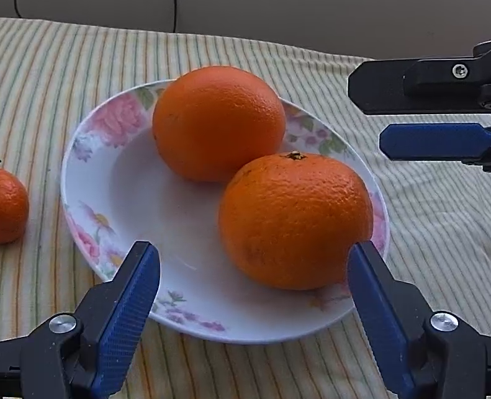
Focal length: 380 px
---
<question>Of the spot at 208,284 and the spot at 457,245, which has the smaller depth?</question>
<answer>the spot at 208,284</answer>
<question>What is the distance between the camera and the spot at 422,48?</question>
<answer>62.9 cm</answer>
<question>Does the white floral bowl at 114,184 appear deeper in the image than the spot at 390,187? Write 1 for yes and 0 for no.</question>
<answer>0</answer>
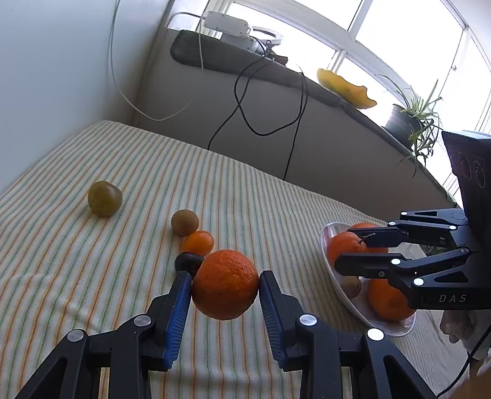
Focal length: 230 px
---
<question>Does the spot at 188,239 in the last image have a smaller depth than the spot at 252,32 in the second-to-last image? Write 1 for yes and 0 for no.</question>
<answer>1</answer>
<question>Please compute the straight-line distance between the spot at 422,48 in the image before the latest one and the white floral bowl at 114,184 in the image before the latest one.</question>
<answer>65.8 cm</answer>
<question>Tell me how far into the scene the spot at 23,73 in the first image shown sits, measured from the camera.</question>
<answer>24.2 cm</answer>
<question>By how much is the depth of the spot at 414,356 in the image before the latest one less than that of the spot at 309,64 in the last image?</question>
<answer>104.8 cm</answer>
